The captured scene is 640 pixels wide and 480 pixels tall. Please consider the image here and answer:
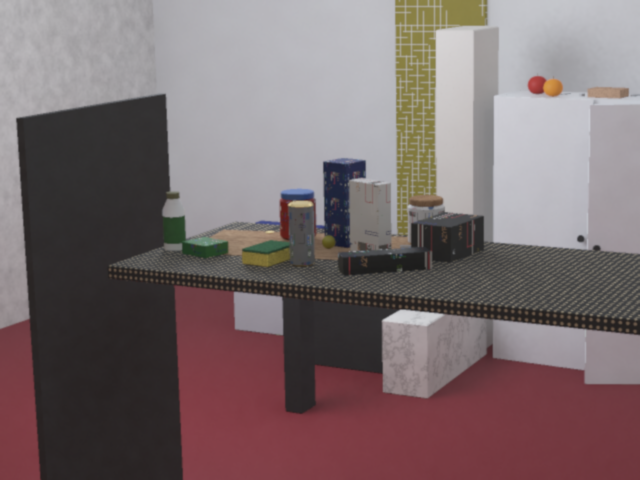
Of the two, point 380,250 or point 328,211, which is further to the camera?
point 328,211

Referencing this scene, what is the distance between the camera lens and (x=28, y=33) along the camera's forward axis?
561.7 cm

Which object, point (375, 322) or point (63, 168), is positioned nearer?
point (63, 168)

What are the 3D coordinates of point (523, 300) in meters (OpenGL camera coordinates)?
(0.382, -0.114, -2.532)

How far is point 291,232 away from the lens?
2839 millimetres

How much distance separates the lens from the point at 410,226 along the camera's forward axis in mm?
3024

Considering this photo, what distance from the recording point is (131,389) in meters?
3.362

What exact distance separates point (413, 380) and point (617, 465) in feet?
2.855

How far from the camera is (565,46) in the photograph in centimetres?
536.2

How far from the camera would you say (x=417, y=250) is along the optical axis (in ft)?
9.192

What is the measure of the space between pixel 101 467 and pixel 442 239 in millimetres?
1052

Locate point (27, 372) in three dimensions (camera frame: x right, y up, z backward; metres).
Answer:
(-1.086, -0.492, -5.004)

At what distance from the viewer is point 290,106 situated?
6.055 meters

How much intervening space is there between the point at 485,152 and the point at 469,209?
23.2cm

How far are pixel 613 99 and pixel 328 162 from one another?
1962 mm

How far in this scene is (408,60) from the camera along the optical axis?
5.673 metres

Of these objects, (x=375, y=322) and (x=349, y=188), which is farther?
(x=375, y=322)

